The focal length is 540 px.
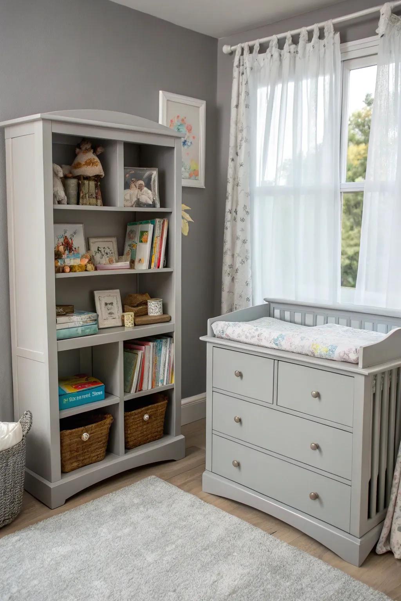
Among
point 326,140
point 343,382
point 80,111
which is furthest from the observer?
point 326,140

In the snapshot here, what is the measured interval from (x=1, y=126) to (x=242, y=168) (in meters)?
1.40

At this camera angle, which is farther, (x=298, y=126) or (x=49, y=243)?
(x=298, y=126)

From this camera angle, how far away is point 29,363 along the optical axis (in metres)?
2.45

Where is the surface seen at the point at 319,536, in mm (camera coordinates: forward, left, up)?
(2111, -470, -931)

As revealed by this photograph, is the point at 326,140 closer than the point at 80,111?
No

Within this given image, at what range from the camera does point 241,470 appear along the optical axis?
2.42 m

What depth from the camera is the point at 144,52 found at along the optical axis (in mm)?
3008

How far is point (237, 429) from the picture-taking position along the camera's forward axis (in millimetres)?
2428

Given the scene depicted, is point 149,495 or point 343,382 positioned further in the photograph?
point 149,495

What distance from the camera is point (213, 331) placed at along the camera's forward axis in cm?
258

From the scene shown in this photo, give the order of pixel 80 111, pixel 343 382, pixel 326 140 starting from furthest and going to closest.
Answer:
pixel 326 140, pixel 80 111, pixel 343 382

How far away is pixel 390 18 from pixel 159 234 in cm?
150

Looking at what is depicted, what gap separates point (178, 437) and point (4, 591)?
50.1 inches

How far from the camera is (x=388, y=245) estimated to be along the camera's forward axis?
2588 millimetres

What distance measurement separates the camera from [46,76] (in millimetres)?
2562

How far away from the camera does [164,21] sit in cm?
309

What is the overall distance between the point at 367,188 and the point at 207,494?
5.48ft

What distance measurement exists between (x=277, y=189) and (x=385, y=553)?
6.30 ft

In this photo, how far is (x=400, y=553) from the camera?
201 centimetres

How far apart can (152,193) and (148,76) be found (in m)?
0.77

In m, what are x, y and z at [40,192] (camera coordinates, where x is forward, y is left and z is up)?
(2.24, 0.67, 0.45)

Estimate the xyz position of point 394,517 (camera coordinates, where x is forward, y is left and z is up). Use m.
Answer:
(2.06, -0.75, -0.84)
